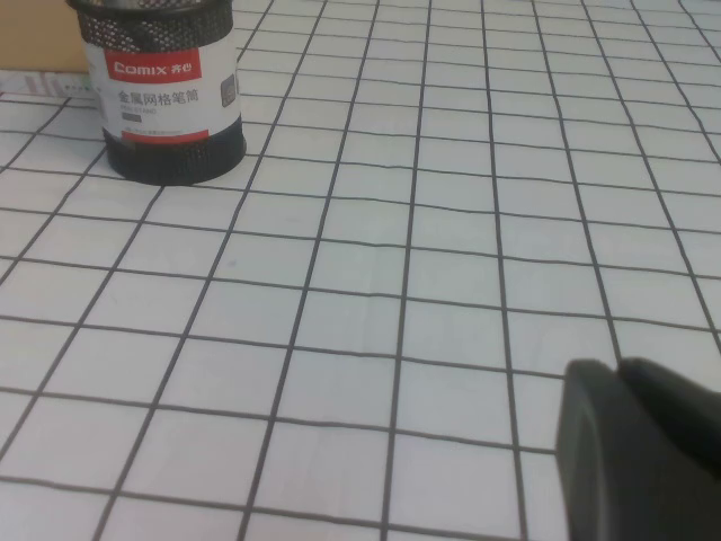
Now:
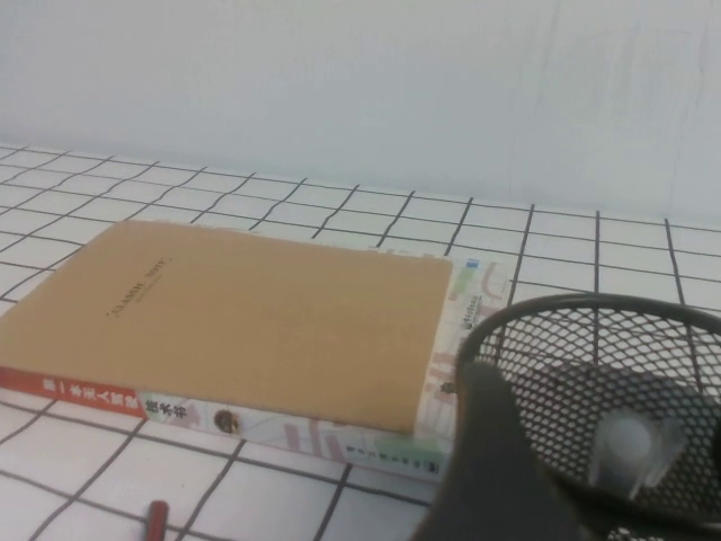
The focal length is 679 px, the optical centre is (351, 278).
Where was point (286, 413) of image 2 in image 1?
[24, 69]
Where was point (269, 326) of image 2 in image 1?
[16, 28]
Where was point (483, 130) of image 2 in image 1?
out of view
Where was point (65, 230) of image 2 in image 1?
out of view
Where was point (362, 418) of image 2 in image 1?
[72, 68]
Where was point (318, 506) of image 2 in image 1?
[46, 115]
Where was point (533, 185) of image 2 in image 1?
out of view
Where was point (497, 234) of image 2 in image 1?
out of view
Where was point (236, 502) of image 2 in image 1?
out of view
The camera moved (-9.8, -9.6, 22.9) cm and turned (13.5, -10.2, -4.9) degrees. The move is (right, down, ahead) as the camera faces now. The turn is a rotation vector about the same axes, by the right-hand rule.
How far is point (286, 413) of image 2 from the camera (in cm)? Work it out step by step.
Same point in image 1: (24, 69)
Lens distortion: small
With the camera's turn undone = (24, 69) rotated by (-13.5, 10.2, 4.9) degrees = (184, 224)
Disparity in y = 224 − 413 = -189 px
Pixels from centre = 224 − 278 = -54 px
Depth = (focal length × move down − pixels from centre × move ahead) ÷ disparity = (679 × (-9.6) − (-54) × 22.9) ÷ (-189) = (-6518.4 − (-1236.6)) ÷ (-189) = -5281.8 ÷ (-189) = 27.9 cm
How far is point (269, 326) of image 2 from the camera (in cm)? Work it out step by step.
Same point in image 1: (16, 28)
Lens distortion: small
With the camera's turn undone = (16, 28) rotated by (-13.5, 10.2, 4.9) degrees = (183, 189)
Disparity in y = 189 − 326 = -137 px
Pixels from centre = 189 − 278 = -89 px
Depth = (focal length × move down − pixels from centre × move ahead) ÷ disparity = (679 × (-9.6) − (-89) × 22.9) ÷ (-137) = (-6518.4 − (-2038.1)) ÷ (-137) = -4480.3 ÷ (-137) = 32.7 cm
